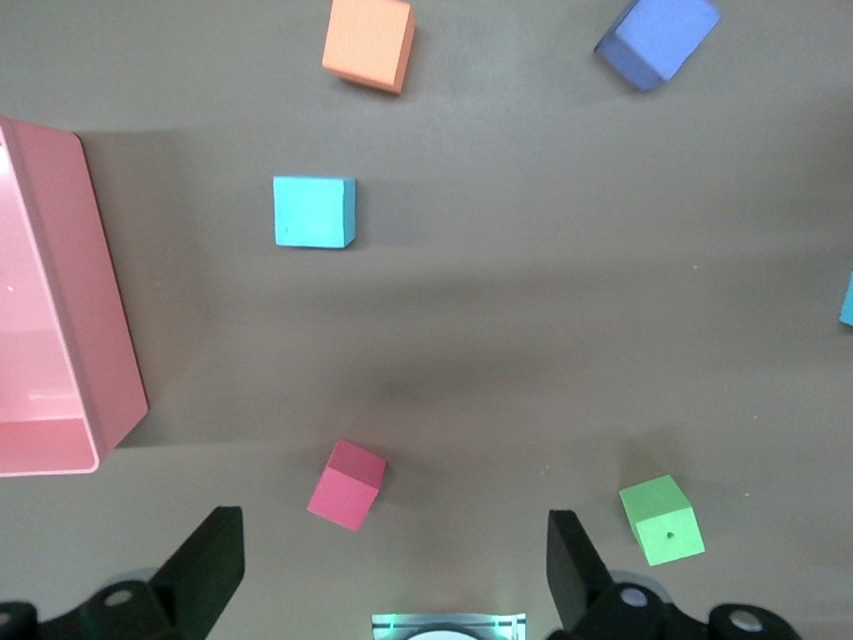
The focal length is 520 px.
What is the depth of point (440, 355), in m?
0.55
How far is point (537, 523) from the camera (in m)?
0.61
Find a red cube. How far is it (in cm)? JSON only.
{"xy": [347, 482], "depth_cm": 52.7}
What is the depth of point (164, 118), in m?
0.49
